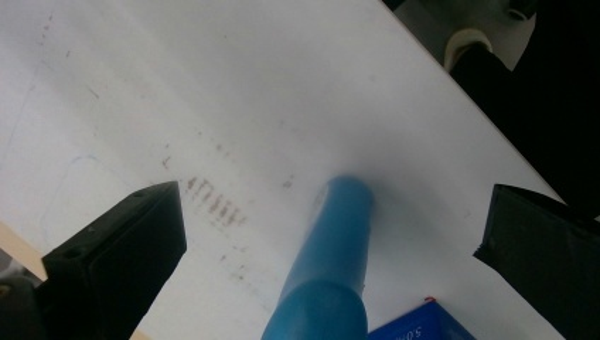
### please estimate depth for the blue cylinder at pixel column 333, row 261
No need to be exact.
17 cm

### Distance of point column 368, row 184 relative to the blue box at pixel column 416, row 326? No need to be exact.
15 cm

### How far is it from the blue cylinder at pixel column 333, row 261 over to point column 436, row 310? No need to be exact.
20 cm

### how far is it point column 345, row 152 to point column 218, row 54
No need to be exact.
14 cm

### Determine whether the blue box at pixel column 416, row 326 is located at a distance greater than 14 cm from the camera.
yes

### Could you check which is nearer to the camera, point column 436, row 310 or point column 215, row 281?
point column 436, row 310

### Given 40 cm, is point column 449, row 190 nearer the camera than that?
yes

